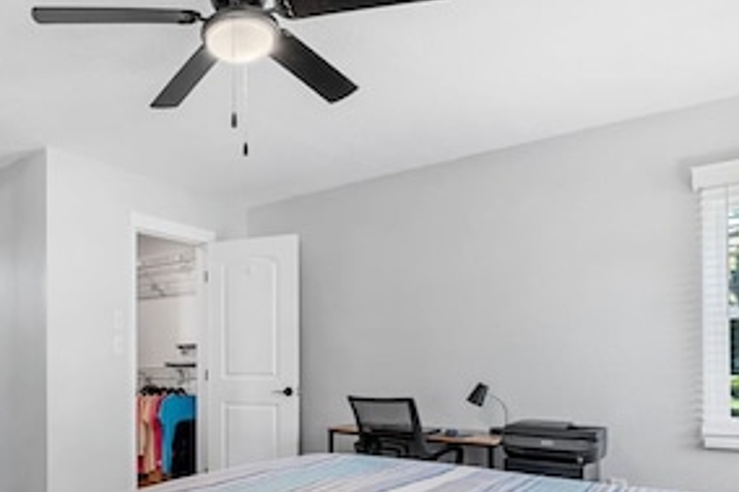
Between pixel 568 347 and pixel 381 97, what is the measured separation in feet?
5.82

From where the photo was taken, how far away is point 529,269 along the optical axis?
4000 mm

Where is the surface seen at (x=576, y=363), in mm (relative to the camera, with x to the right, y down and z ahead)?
(1084, 702, 3789)

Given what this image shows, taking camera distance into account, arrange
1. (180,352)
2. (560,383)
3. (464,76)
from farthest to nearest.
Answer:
1. (180,352)
2. (560,383)
3. (464,76)

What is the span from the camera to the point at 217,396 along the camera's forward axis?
173 inches

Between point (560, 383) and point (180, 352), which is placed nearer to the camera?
point (560, 383)

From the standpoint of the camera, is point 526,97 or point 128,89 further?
point 526,97

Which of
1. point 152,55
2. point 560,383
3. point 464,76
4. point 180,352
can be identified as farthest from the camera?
point 180,352

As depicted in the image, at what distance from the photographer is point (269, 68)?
2.83 metres

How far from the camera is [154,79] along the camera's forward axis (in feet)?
9.06

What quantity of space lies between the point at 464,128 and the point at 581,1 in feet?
3.93

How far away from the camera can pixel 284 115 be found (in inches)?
132

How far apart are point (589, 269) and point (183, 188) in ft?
8.76

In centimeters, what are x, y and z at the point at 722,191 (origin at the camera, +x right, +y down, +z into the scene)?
(162, -20, 368)

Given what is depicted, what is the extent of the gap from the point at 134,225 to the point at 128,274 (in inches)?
13.8

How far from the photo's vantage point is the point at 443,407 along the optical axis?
4046 mm

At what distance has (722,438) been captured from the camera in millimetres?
3444

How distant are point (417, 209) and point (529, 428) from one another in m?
1.65

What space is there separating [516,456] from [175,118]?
252cm

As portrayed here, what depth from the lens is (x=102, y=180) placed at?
12.3 feet

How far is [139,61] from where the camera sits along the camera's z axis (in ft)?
8.49

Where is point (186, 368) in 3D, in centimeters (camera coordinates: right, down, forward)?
(-173, 113, 534)

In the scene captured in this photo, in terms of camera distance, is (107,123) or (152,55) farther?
(107,123)
